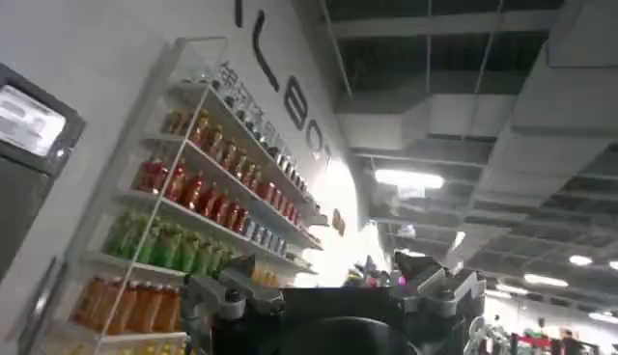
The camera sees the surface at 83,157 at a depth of 1.57 m.
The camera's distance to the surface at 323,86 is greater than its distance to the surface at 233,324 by 4.17 m.
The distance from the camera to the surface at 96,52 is 1.55 m.
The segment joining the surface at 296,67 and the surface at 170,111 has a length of 1.92 m.
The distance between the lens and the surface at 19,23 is 1.27 m.
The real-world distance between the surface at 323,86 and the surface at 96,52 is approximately 3.07 m.
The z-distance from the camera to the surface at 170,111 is 1.91 m.
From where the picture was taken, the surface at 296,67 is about 3.50 m away.
